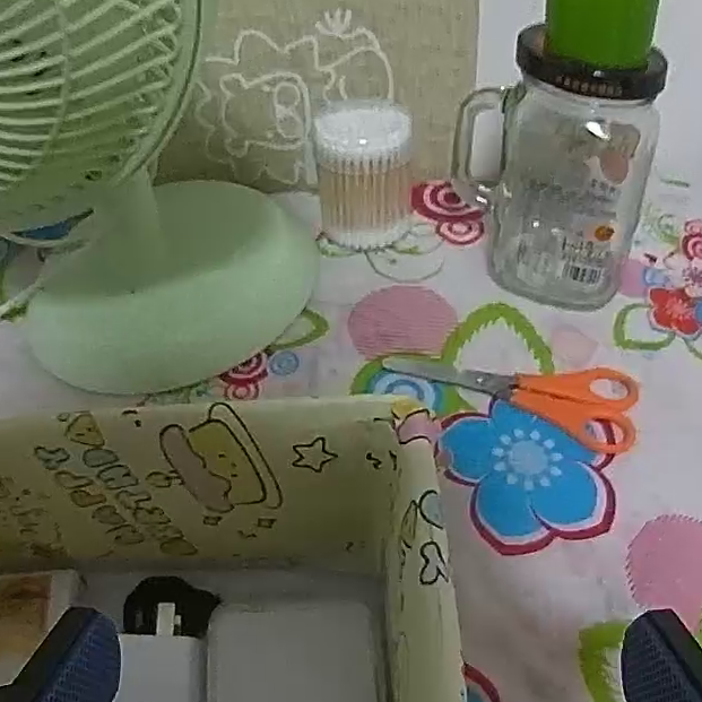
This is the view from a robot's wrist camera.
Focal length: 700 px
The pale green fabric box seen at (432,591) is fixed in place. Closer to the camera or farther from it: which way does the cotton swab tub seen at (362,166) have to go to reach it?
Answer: closer
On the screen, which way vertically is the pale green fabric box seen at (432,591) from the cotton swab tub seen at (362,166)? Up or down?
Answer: down
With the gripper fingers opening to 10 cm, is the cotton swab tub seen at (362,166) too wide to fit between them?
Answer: no
